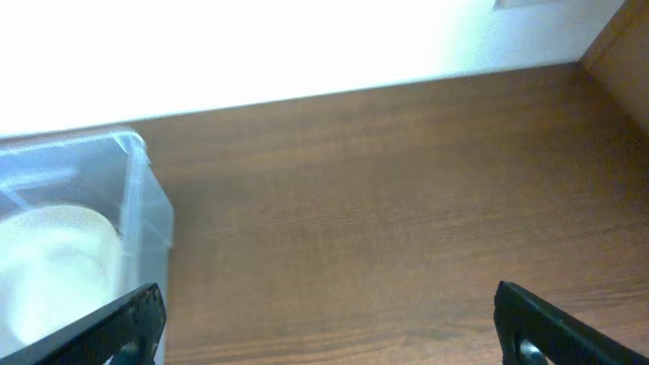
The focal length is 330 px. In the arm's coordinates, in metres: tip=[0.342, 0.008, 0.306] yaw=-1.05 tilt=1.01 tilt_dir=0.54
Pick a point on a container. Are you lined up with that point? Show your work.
Container: pixel (84, 170)
Spot straight below the gripper: below the picture
Error right in the picture ≈ -0.298 m
Error up in the picture ≈ 0.206 m
Picture right, in the arm's axes = (cos(yaw), sin(yaw)) = (cos(-1.05), sin(-1.05)) = (0.498, -0.867)
Picture up, in the arm's axes = (-sin(yaw), cos(yaw)) = (0.867, 0.498)
Move = error right × picture right + error up × picture up = -0.298 × (0.498, -0.867) + 0.206 × (0.867, 0.498) = (0.030, 0.361) m
New position = tip + move = (0.342, 0.008) + (0.030, 0.361) = (0.372, 0.369) m
Distance to move = √(0.030² + 0.361²) = 0.362 m
Lined up (within 0.02 m)? 0.362 ≥ 0.02, so no
